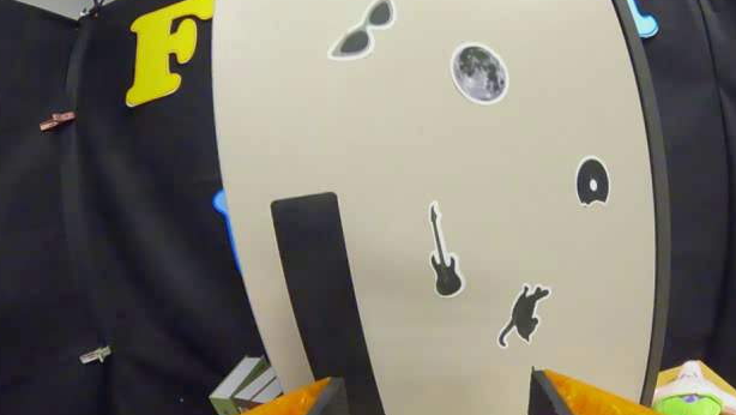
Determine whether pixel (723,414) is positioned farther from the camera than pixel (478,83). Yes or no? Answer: yes
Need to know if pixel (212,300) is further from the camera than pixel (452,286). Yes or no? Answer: yes
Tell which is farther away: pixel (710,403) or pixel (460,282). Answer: pixel (710,403)
